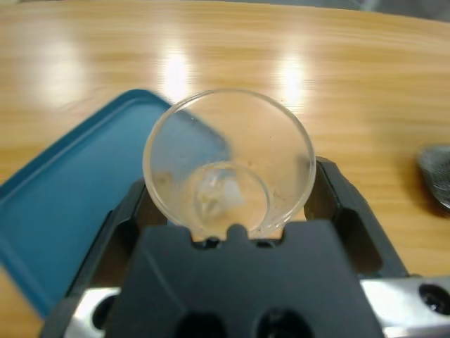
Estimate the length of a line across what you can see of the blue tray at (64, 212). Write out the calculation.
Physical span ≈ 23.0 cm
Edge pixels: (10, 273), (130, 92)
Span in the image = √((130 − 10)² + (273 − 92)²) = 217 px
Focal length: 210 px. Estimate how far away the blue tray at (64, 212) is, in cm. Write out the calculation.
Depth = focal length × physical span ÷ span in the image = 210 × 23.0 ÷ 217 = 22.3 cm
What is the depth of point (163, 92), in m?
0.284
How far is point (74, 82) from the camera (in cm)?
28.5
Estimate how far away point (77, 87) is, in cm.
28.1
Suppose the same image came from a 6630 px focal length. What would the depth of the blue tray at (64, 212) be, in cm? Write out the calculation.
Depth = focal length × physical span ÷ span in the image = 6630 × 23.0 ÷ 217 = 702.7 cm
